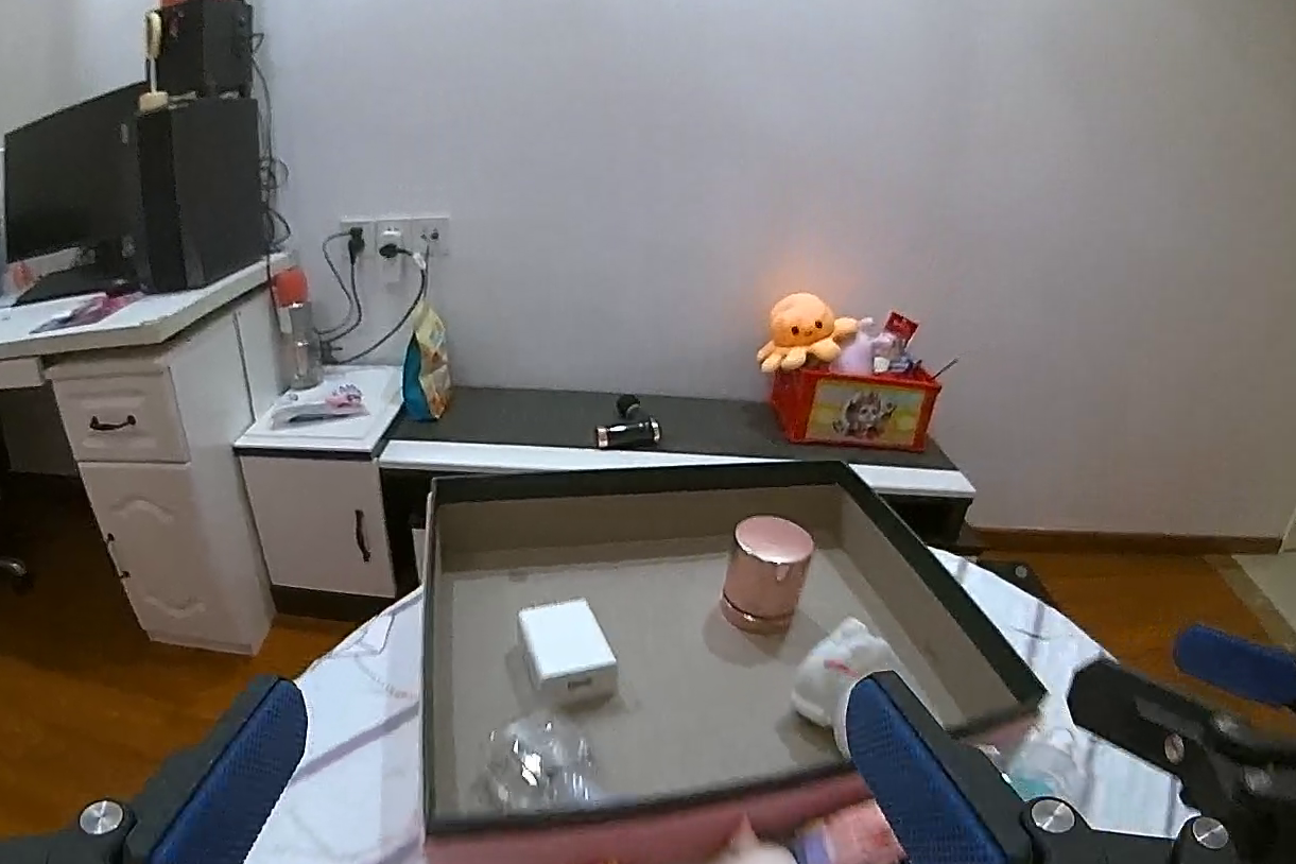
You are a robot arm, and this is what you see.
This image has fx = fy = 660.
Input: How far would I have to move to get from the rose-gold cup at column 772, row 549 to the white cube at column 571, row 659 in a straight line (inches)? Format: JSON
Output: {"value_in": 4.9}
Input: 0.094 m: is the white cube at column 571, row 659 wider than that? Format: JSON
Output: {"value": false}
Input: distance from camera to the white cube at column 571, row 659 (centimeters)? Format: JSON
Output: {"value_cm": 30.8}
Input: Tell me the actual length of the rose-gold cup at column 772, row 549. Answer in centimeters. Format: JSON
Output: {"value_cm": 6.7}
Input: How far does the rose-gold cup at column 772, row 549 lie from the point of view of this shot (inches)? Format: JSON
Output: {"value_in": 13.5}
